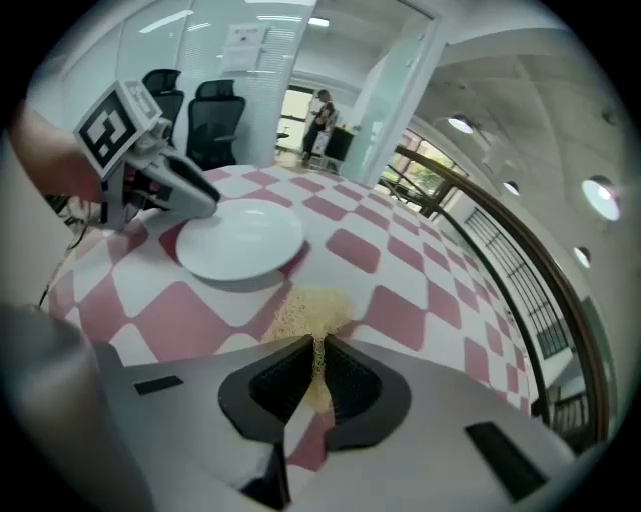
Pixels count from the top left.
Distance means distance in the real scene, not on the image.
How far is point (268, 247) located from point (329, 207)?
164mm

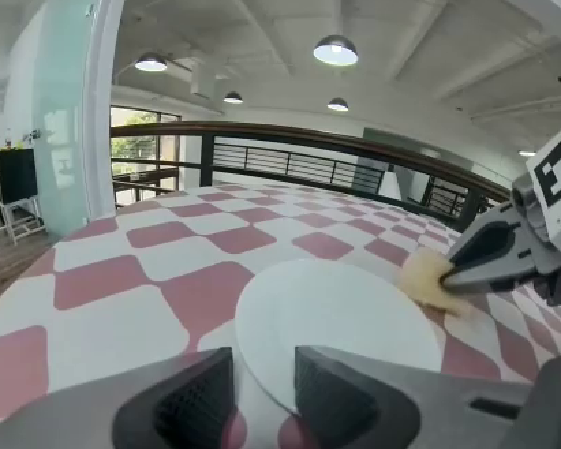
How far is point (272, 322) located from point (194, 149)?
6705mm

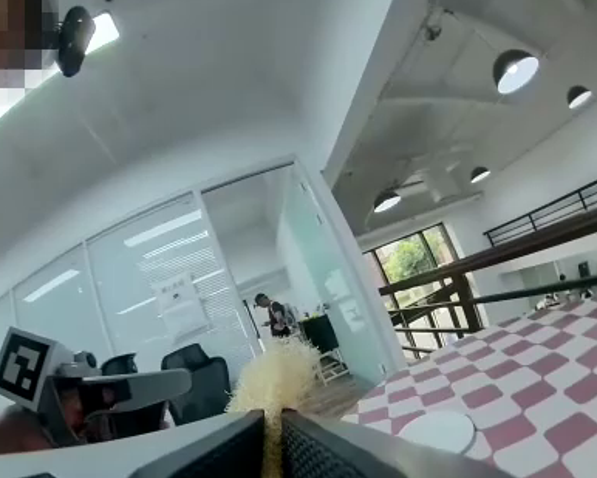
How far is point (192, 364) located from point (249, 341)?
437mm

